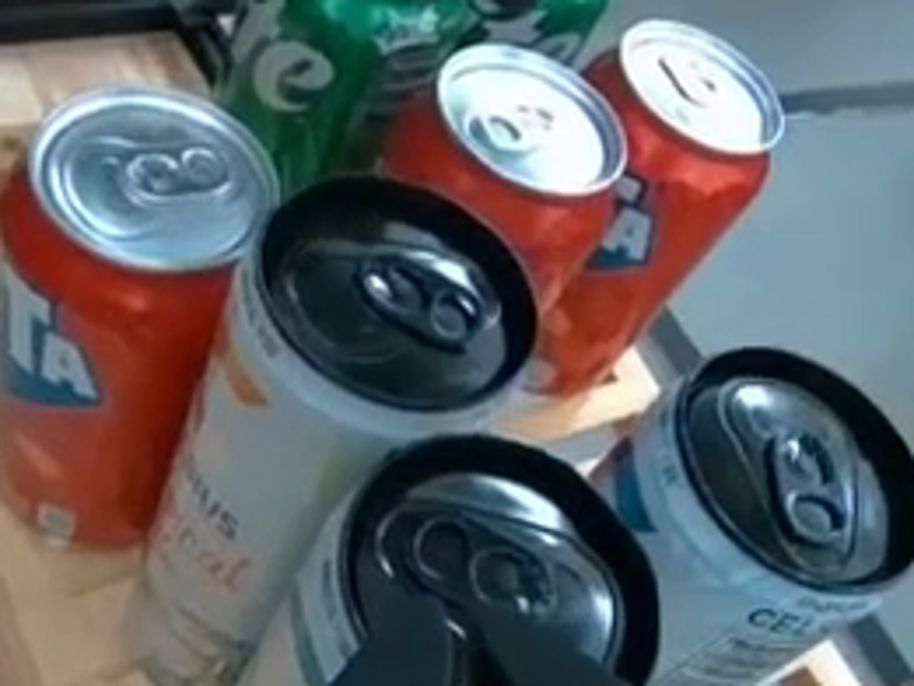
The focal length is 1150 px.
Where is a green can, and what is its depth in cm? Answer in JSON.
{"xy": [358, 5], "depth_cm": 31.3}
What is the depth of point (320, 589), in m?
0.18
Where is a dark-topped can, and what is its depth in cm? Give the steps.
Position in the image: (765, 484)
Edge pixels: (666, 393), (822, 638)
Size in pixels = √((822 − 666)² + (638 − 393)²) = 290 px
Actual size ≈ 5.3 cm
Distance from the camera = focal length × actual size ÷ size in pixels = 1150 × 5.3 ÷ 290 = 21.0 cm
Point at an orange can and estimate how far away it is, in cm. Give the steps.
Position in the image: (506, 138)
Edge pixels: (436, 80), (605, 233)
Size in pixels = √((605 − 436)² + (233 − 80)²) = 228 px
Actual size ≈ 5.9 cm
Distance from the camera = focal length × actual size ÷ size in pixels = 1150 × 5.9 ÷ 228 = 29.8 cm
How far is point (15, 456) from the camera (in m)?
0.30
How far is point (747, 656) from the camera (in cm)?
21.9
